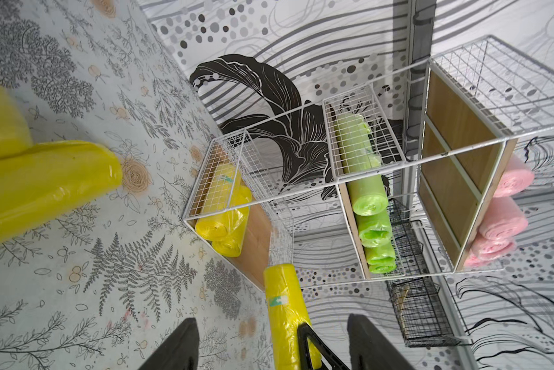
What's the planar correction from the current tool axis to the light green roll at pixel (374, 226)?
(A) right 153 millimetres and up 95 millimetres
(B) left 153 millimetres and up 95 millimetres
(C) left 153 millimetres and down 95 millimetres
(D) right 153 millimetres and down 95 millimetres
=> (D)
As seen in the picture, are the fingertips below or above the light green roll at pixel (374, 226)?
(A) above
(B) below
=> (B)
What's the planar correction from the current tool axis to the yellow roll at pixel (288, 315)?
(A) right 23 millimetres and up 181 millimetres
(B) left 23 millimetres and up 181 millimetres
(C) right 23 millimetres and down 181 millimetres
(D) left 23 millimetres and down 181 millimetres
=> (C)
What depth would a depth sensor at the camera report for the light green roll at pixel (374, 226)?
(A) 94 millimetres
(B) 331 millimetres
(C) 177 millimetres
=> (B)
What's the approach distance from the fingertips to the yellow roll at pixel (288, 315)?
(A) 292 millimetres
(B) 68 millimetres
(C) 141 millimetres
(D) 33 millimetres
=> (C)
